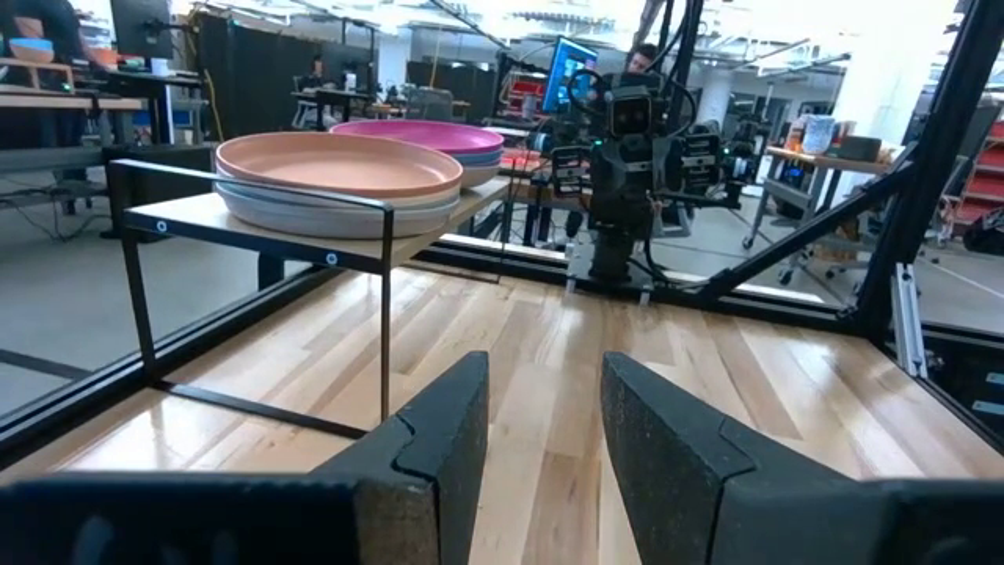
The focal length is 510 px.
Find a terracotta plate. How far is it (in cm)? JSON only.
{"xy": [371, 167], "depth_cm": 45.6}
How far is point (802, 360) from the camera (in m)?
0.608
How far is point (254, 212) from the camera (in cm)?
34.0
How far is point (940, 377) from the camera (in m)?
0.650
